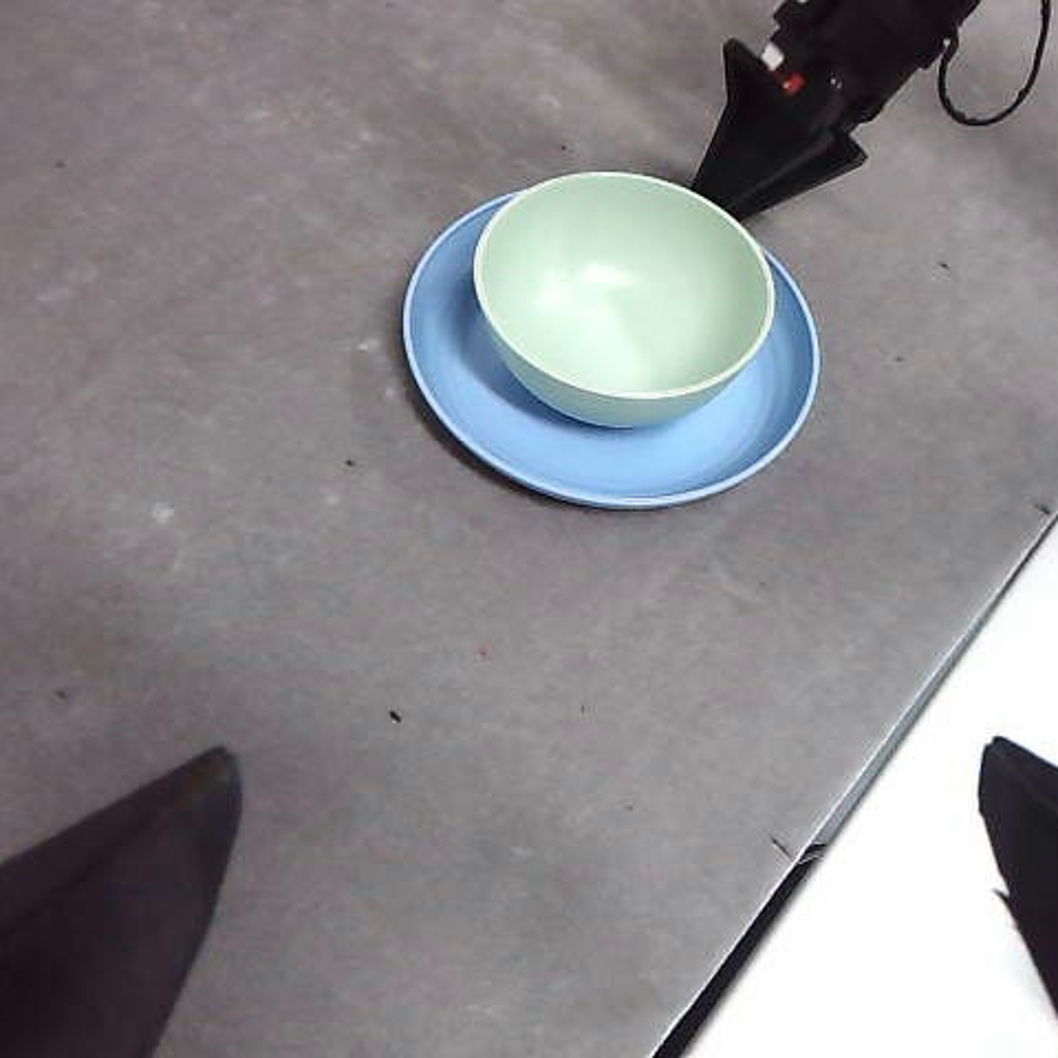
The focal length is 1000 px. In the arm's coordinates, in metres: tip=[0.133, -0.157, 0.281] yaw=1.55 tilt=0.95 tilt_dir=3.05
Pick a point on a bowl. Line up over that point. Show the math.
Bowl: at (618, 296)
Where the gripper would land: (551, 1052)
Error right in the image ≈ 0.025 m
Error up in the image ≈ 0.344 m
Image right, in the arm's axes = (cos(yaw), sin(yaw)) = (cos(1.55), sin(1.55)) = (0.021, 1.000)
Image up, in the arm's axes = (-sin(yaw), cos(yaw)) = (-1.000, 0.021)
Move = error right × image right + error up × image up = 0.025 × (0.021, 1.000) + 0.344 × (-1.000, 0.021) = (-0.343, 0.032) m
New position = tip + move = (0.133, -0.157) + (-0.343, 0.032) = (-0.210, -0.125) m
Distance to move = √((-0.343)² + 0.032²) = 0.344 m
Already lined up (within 0.02 m)? 0.344 ≥ 0.02, so no
